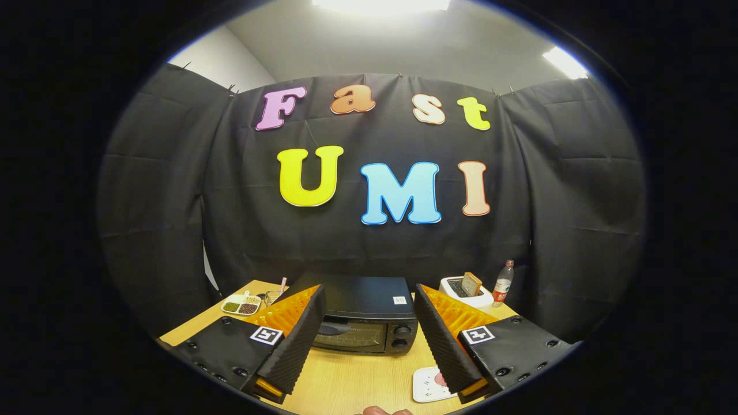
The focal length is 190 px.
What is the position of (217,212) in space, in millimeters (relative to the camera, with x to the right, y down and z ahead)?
(-831, -13, 754)

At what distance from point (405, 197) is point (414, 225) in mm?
146

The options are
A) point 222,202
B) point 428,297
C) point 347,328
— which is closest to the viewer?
point 428,297

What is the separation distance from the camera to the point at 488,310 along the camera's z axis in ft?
1.282

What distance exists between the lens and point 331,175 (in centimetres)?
80.8

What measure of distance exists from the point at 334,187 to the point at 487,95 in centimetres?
125.9

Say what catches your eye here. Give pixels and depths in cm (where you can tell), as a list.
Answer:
- closed toaster oven [363, 323]: 32.7 cm
- light wooden table [357, 381]

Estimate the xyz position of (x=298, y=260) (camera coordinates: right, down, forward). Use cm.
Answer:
(-34.7, 24.1, 79.9)

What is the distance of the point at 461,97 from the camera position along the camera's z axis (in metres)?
0.862

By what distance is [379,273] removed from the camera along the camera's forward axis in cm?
82.1

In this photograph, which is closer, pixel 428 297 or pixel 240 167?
pixel 428 297

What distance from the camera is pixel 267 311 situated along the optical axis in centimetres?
8.6

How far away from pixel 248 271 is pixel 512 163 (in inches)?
62.17

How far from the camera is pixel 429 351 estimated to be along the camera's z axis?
37.7 centimetres

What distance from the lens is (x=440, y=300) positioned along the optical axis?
0.110 m

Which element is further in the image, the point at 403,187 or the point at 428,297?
the point at 403,187

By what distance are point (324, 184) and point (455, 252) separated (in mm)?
706

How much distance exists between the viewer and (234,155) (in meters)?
0.768
